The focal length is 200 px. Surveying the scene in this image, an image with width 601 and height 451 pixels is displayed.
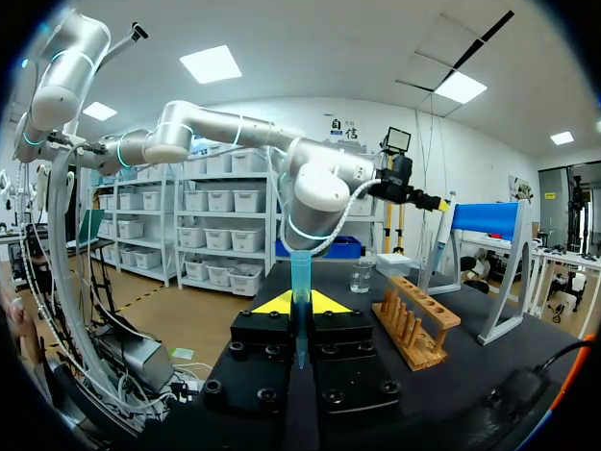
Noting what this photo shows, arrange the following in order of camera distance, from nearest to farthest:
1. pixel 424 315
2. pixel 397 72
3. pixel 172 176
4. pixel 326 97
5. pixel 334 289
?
pixel 424 315
pixel 334 289
pixel 397 72
pixel 172 176
pixel 326 97

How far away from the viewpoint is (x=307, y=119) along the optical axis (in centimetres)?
246.8

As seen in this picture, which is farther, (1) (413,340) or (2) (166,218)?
(2) (166,218)

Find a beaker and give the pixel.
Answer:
[362,275]

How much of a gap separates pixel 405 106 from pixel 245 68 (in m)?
2.296

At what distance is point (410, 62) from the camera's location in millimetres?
1389

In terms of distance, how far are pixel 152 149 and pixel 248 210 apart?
1.670m

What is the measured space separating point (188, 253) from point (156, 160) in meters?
2.321

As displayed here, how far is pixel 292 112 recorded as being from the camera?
246.9cm

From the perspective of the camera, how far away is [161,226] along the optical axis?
2.046m

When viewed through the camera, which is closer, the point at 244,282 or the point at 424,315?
the point at 424,315

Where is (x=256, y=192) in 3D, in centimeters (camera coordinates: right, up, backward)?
(-45.9, 33.8, -205.4)

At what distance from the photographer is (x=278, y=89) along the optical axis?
2.289 m

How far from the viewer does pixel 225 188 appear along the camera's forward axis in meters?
2.508

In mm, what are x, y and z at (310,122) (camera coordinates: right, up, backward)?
(126, 1374, -2469)

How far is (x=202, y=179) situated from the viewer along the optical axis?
213.1cm

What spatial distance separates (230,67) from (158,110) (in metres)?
1.746

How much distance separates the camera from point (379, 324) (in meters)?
0.376
